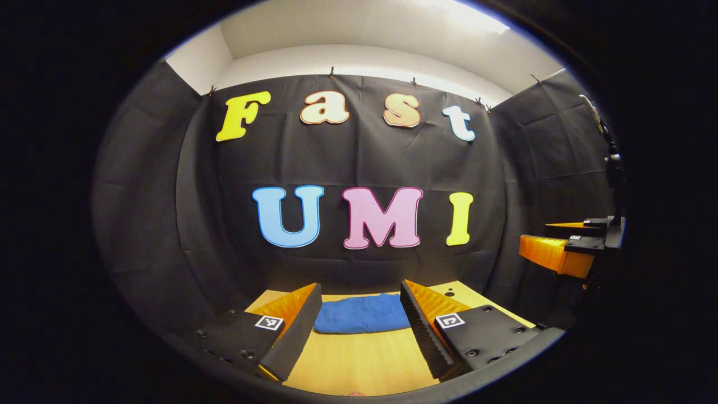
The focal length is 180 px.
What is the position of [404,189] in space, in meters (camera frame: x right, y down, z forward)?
(0.165, -0.065, 0.632)

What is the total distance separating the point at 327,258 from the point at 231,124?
736mm

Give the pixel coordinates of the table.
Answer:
[359,359]

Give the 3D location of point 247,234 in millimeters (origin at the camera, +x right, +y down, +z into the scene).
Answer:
(-428, 124, 587)

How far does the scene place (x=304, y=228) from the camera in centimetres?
61.0

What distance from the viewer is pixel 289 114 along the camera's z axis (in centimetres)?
56.4

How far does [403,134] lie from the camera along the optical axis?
62.0cm

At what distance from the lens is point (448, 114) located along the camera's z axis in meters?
0.644

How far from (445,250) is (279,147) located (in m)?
0.807

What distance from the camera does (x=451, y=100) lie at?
2.130 feet

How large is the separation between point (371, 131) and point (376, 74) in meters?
0.368

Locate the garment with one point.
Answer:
(362, 314)

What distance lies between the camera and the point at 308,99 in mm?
564

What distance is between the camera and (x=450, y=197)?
66.8 cm

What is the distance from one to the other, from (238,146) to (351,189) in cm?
48.8

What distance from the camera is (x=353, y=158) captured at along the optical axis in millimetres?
606
